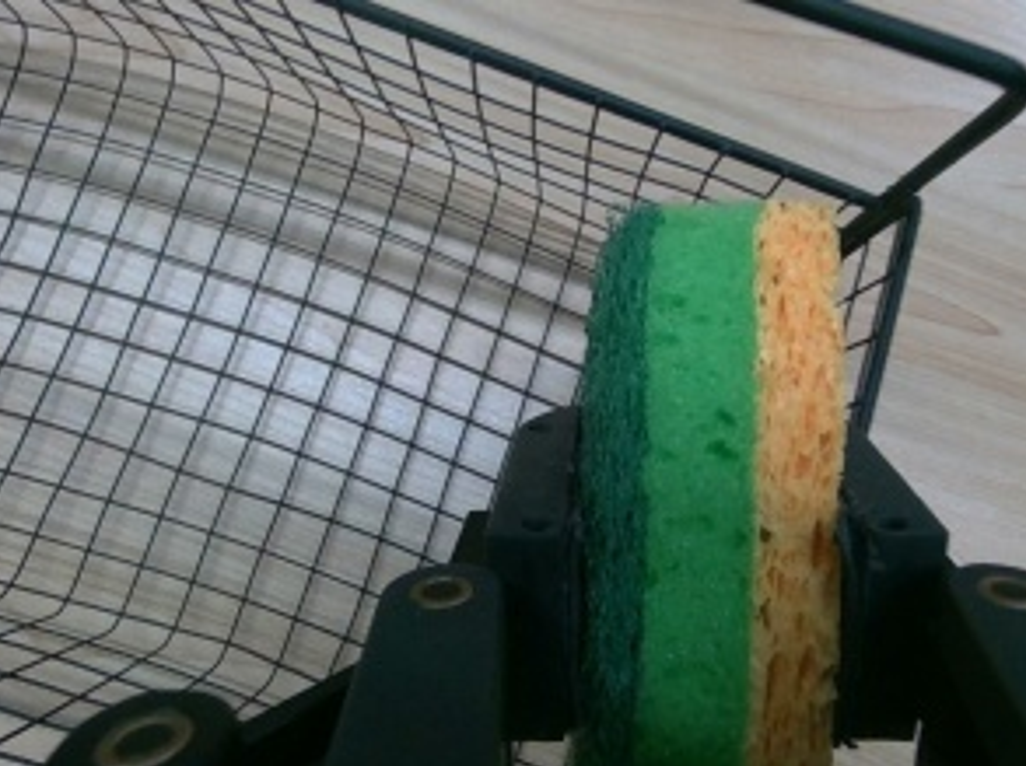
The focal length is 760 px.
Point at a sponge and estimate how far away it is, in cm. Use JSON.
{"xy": [709, 445], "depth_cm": 7.4}
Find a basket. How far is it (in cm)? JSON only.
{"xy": [246, 208], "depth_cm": 20.5}
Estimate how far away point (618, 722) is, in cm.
7.4
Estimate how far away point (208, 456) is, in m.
0.194
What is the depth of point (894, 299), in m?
0.139
